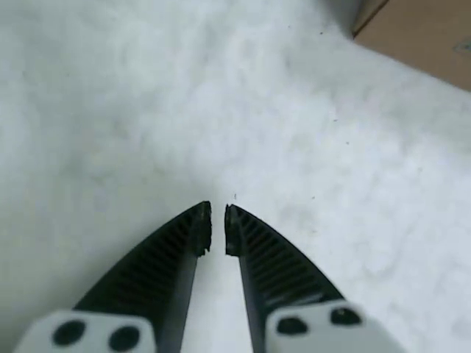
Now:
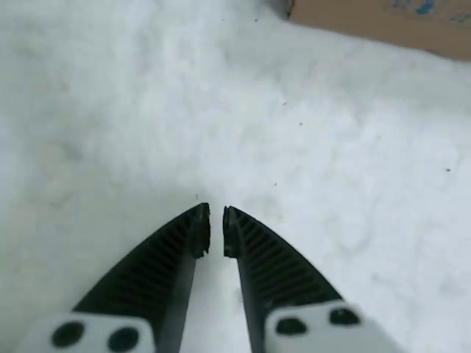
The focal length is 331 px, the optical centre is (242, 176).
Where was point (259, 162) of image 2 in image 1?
[301, 174]
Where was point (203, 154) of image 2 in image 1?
[249, 156]
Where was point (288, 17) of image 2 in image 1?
[353, 37]
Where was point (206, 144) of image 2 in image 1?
[253, 147]
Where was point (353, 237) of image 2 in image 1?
[380, 263]
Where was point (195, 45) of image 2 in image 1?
[259, 47]
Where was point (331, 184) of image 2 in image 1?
[367, 208]
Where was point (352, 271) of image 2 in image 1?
[374, 297]
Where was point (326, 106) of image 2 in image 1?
[375, 130]
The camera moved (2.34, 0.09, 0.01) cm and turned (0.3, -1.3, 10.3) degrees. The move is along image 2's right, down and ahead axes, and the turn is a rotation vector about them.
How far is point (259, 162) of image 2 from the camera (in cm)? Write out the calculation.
Same point in image 1: (301, 174)
Lens distortion: small
Without the rotation = (301, 174) rotated by (-0.3, 1.3, -10.3) degrees = (308, 164)
Shift in x = 308 − 259 = 49 px
Pixels from centre = 308 − 242 = 66 px
Depth = (focal length × move right − pixels from centre × move ahead) / shift = (331 × 2.34 − 66 × 0.01) / 49 = (774.54 − 0.66) / 49 = 773.88 / 49 = 15.8 cm
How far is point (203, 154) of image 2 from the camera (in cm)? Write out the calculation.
Same point in image 1: (249, 156)
Lens distortion: small
Without the rotation = (249, 156) rotated by (-0.3, 1.3, -10.3) degrees = (253, 156)
Shift in x = 253 − 203 = 50 px
Pixels from centre = 253 − 242 = 11 px
Depth = (focal length × move right − pixels from centre × move ahead) / shift = (331 × 2.34 − 11 × 0.01) / 50 = (774.54 − 0.11) / 50 = 774.43 / 50 = 15.5 cm
